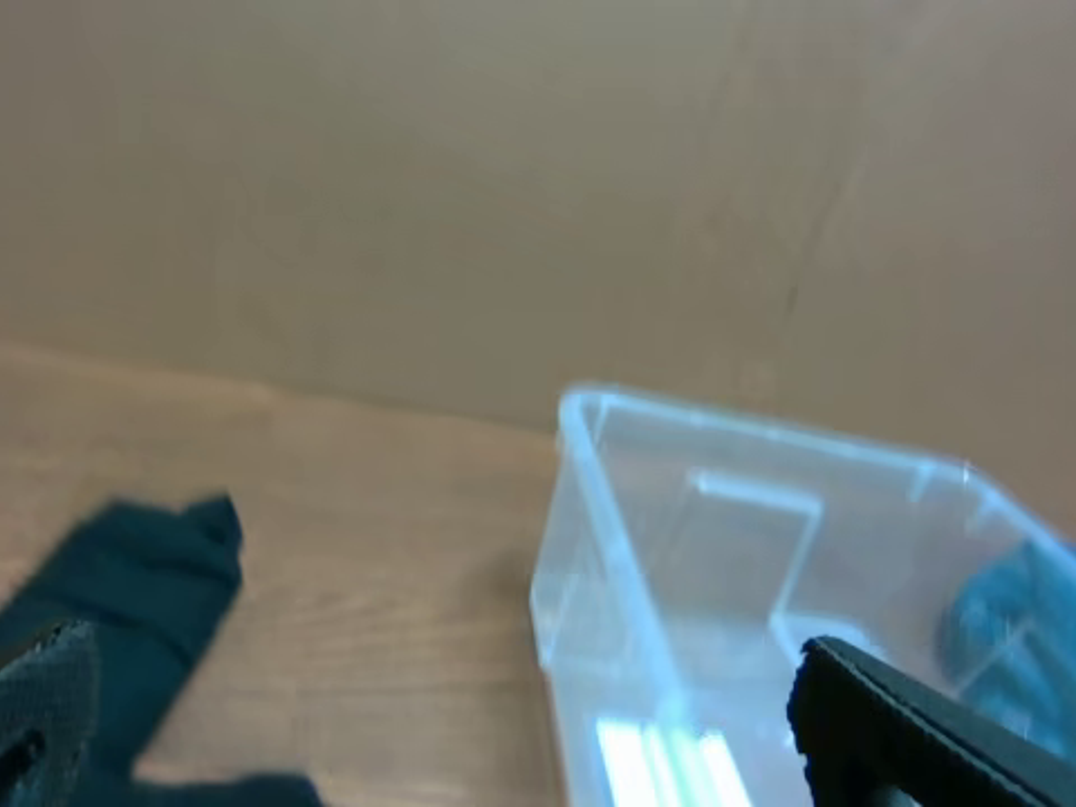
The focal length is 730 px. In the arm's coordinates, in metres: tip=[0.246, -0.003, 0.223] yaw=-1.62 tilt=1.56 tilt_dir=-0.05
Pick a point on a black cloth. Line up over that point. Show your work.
Black cloth: pixel (137, 574)
Where the gripper would land: below the image
Error right in the image ≈ -0.106 m
Error up in the image ≈ 0.208 m
Image right, in the arm's axes = (cos(yaw), sin(yaw)) = (cos(-1.62), sin(-1.62)) = (-0.049, -0.999)
Image up, in the arm's axes = (-sin(yaw), cos(yaw)) = (0.999, -0.049)
Move = error right × image right + error up × image up = -0.106 × (-0.049, -0.999) + 0.208 × (0.999, -0.049) = (0.213, 0.096) m
Target = tip + move = (0.246, -0.003) + (0.213, 0.096) = (0.459, 0.093) m
Distance to move = √(0.213² + 0.096²) = 0.234 m
Lined up already (within 0.02 m)? 0.234 ≥ 0.02, so no
